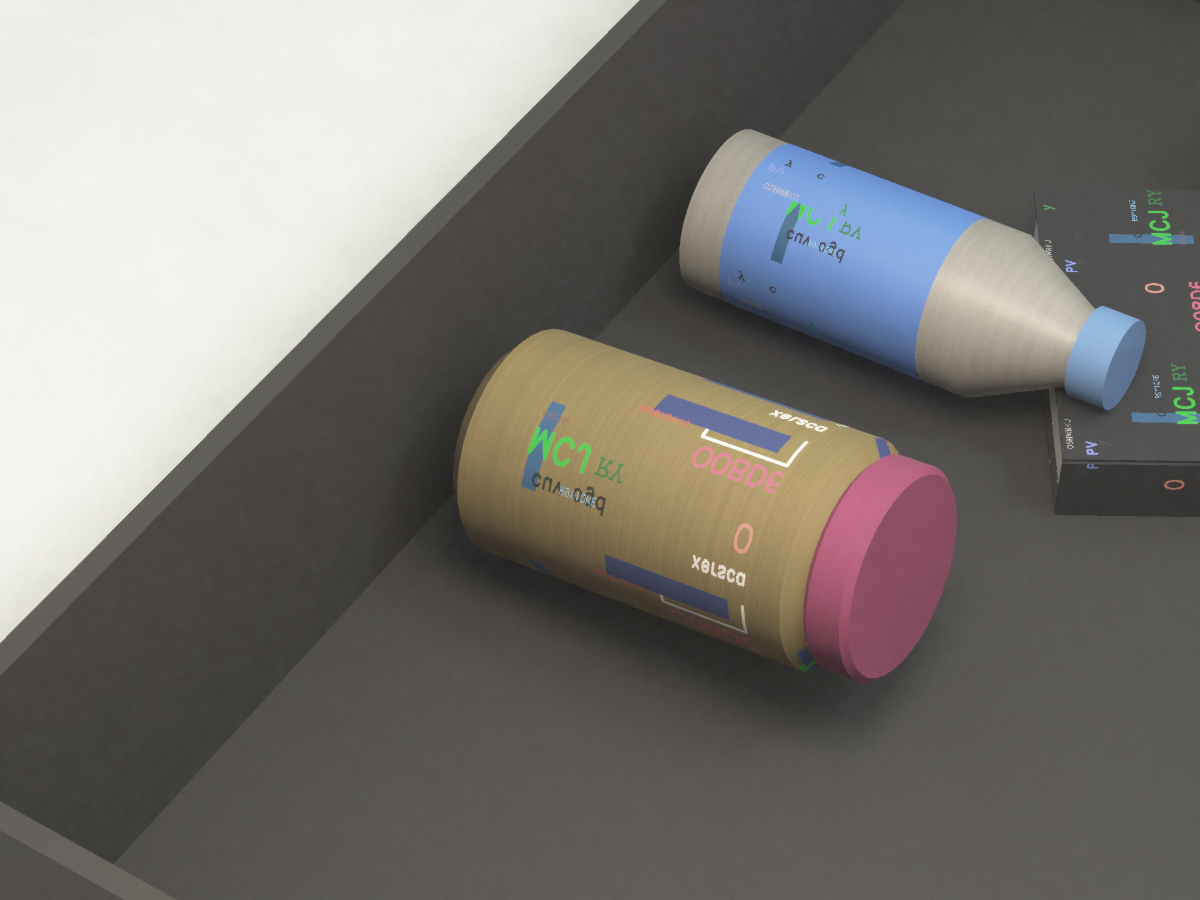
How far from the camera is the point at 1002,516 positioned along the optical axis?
1.156 meters

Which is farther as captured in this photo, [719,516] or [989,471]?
[989,471]

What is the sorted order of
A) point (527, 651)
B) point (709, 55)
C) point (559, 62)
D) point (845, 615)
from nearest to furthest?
point (845, 615) → point (527, 651) → point (709, 55) → point (559, 62)

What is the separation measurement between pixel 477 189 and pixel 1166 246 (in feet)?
0.831

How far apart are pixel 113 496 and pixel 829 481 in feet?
0.822

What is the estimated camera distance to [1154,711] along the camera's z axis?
1102mm

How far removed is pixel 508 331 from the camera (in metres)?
1.145

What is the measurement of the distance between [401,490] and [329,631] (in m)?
0.048

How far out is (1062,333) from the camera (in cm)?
114.0

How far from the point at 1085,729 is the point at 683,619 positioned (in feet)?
0.420

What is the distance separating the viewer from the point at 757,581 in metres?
1.042

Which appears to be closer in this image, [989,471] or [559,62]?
[989,471]

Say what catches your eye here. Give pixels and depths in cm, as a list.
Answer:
- jar [705, 505]: 104.9 cm

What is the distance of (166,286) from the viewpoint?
48.30 inches

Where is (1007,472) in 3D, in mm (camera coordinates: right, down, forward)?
(130, 7, 1169)

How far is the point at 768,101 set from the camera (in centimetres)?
125.4

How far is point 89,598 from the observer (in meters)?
0.980

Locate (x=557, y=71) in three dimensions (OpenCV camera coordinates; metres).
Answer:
(-0.015, -0.135, 1.304)
